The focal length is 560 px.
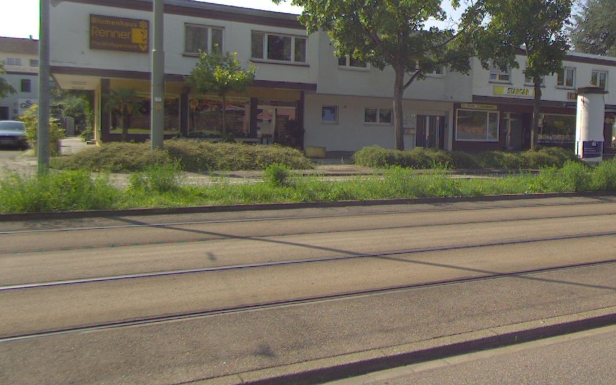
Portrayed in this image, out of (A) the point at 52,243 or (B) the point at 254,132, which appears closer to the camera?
(A) the point at 52,243

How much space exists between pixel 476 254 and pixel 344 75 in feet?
77.3

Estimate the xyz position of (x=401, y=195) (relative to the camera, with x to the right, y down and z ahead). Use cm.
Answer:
(201, 6, 1182)

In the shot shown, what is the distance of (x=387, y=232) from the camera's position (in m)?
8.37

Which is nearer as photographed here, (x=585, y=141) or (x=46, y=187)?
(x=46, y=187)

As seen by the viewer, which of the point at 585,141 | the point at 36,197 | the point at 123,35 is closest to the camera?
the point at 36,197

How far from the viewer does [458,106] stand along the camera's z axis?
3498 centimetres

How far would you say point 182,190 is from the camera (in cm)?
1118

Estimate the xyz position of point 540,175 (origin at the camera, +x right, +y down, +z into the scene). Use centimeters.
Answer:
(634, -41, 1449)

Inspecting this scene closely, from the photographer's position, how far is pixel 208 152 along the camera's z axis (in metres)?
20.4

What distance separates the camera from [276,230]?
8692 mm

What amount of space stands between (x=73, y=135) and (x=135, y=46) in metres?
22.1

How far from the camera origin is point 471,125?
39065 millimetres

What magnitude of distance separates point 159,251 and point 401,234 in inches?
132

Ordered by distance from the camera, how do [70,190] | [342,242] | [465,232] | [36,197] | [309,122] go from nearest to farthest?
[342,242] → [465,232] → [36,197] → [70,190] → [309,122]

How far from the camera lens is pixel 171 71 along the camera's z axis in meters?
26.7

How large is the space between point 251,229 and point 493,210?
488 centimetres

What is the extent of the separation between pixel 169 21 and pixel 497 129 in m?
21.8

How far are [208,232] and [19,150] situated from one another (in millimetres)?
22472

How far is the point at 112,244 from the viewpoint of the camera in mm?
7746

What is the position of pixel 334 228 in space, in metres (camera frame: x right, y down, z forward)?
(0.44, 0.55, 9.08)

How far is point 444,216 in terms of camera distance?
33.0 ft

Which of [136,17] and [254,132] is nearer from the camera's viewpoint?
[136,17]
